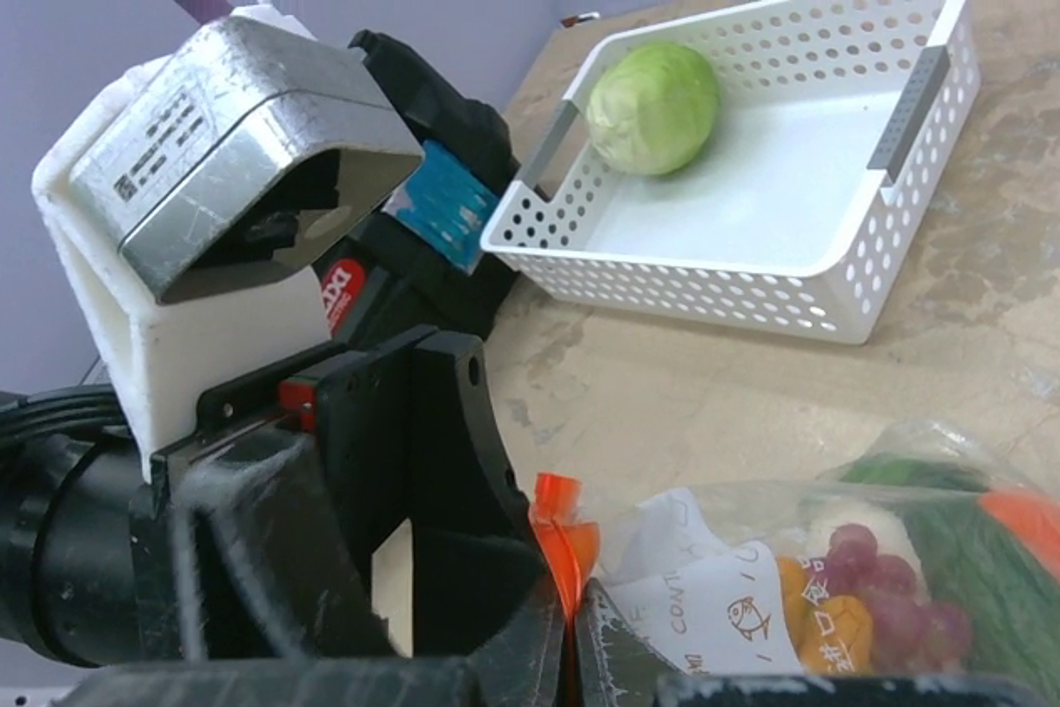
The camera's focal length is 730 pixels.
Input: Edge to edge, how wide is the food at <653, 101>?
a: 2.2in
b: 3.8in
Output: b
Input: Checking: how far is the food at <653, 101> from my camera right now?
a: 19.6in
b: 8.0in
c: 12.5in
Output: a
